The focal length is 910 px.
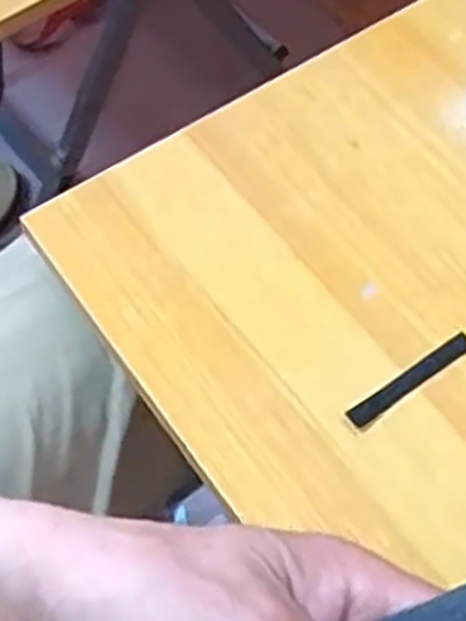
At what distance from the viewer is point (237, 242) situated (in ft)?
1.468

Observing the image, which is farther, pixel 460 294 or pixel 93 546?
pixel 460 294

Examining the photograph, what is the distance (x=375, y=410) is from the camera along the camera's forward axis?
0.408 m

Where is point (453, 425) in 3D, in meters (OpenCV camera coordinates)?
(0.096, 0.049, 0.412)

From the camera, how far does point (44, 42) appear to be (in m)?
1.134

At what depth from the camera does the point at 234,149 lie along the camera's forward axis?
47.0cm

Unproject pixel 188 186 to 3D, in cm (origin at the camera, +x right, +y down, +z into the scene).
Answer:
(-2.3, -6.3, 46.1)

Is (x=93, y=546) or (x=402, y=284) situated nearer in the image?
(x=93, y=546)

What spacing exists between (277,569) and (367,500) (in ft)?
0.423

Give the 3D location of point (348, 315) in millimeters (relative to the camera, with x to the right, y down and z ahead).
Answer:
(54, 2, 431)

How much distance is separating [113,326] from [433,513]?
0.159 m

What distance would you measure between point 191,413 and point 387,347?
95mm

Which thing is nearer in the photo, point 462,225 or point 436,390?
point 436,390

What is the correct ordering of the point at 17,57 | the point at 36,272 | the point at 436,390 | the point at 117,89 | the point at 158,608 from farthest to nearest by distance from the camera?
the point at 17,57 → the point at 117,89 → the point at 36,272 → the point at 436,390 → the point at 158,608

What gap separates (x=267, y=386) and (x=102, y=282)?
0.090 m

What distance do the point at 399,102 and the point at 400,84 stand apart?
0.012 metres

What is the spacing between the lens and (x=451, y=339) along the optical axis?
1.392 feet

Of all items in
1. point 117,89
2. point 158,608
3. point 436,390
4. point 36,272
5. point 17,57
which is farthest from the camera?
point 17,57

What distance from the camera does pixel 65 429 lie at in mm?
450

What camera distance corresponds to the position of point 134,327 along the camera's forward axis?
41.5cm

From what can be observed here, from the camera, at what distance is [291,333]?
0.424m

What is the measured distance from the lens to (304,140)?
47.6 cm

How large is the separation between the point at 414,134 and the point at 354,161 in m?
0.038
